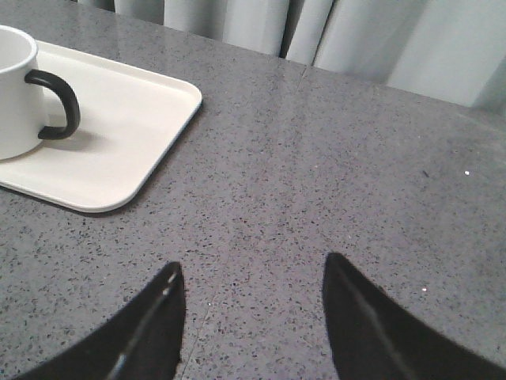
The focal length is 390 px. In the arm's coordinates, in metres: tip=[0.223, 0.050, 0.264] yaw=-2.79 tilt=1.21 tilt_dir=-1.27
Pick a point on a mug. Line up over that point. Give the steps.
Mug: pixel (24, 116)
Where the gripper would land: below the image
Gap right in the image ≈ -0.182 m
Gap up in the image ≈ 0.214 m
Image right, in the arm's axes = (cos(yaw), sin(yaw)) = (cos(-2.79), sin(-2.79)) = (-0.939, -0.344)
Image up, in the arm's axes = (-sin(yaw), cos(yaw)) = (0.344, -0.939)
Move = gap right × image right + gap up × image up = -0.182 × (-0.939, -0.344) + 0.214 × (0.344, -0.939) = (0.245, -0.138) m
Target = tip + move = (0.223, 0.050) + (0.245, -0.138) = (0.468, -0.088) m
Length of the move = √(0.245² + (-0.138)²) = 0.281 m
Lined up before moving (within 0.02 m)? 0.281 ≥ 0.02, so no
